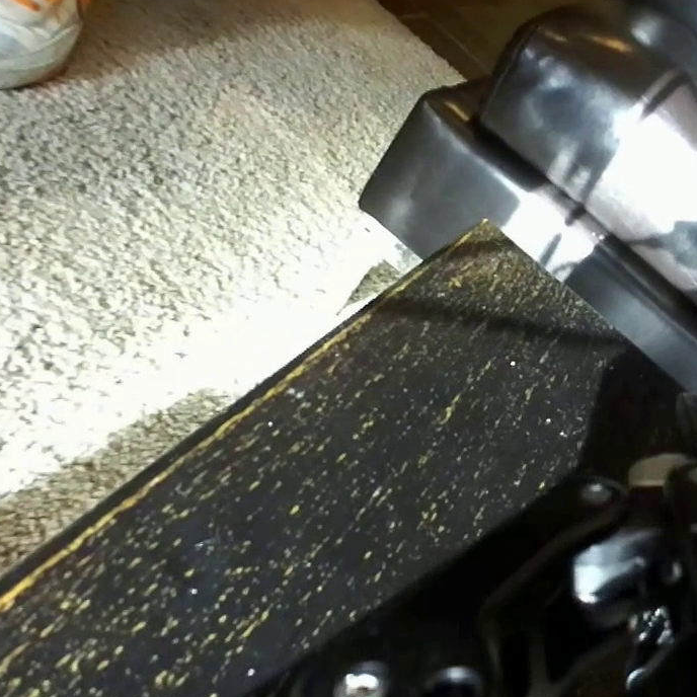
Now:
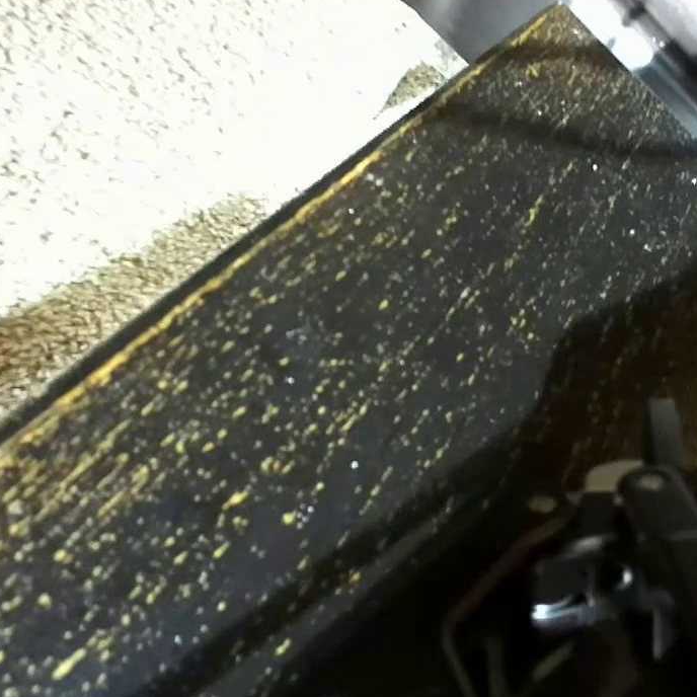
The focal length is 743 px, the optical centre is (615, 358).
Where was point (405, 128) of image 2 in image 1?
[330, 343]
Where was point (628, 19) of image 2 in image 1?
[570, 219]
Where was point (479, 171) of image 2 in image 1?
[398, 377]
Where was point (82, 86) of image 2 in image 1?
[54, 301]
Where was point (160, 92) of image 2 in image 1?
[130, 302]
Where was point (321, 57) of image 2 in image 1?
[288, 261]
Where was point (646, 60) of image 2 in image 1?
[588, 251]
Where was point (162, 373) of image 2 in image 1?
[66, 594]
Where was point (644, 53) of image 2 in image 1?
[586, 246]
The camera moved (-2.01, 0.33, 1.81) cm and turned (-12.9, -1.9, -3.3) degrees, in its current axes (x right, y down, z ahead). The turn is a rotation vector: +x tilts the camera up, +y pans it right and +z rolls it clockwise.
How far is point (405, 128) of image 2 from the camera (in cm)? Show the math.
Match in image 1: (330, 343)
Lens distortion: small
Without the rotation = (330, 343) rotated by (12.9, 1.9, 3.3) degrees = (355, 157)
Shift in x = 355 - 405 = -50 px
Pixels from centre = 355 - 615 = -260 px
Depth = (focal length · move right - pixels from centre · move ahead) / shift = (743 · (-2.01) - (-260) · 1.81) / (-50) = (-1493.43 - (-470.6)) / (-50) = -1022.83 / (-50) = 20.5 cm
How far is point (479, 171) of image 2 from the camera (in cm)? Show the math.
Match in image 1: (398, 377)
Lens distortion: small
Without the rotation = (398, 377) rotated by (12.9, 1.9, 3.3) degrees = (424, 196)
Shift in x = 424 - 479 = -55 px
Pixels from centre = 424 - 615 = -191 px
Depth = (focal length · move right - pixels from centre · move ahead) / shift = (743 · (-2.01) - (-191) · 1.81) / (-55) = (-1493.43 - (-345.71)) / (-55) = -1147.72 / (-55) = 20.9 cm
